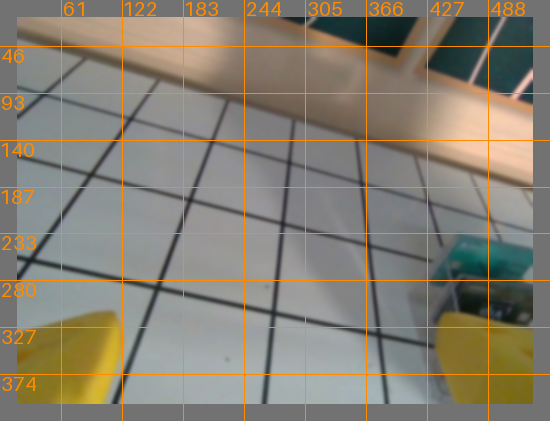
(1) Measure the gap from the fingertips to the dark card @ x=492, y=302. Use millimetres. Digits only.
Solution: 269
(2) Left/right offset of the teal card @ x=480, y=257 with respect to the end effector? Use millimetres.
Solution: right 186
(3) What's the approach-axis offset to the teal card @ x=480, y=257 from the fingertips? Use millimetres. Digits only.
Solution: 173
